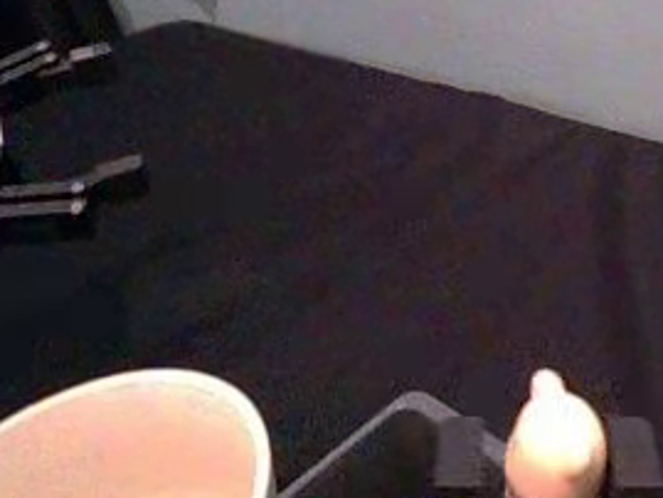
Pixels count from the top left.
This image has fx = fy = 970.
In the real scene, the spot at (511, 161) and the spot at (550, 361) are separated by 16.6 centimeters, point to point.
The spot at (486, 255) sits 47.6 centimeters from the camera.
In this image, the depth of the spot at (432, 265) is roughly 48.3 centimeters.
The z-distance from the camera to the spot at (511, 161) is 53.7 centimeters.
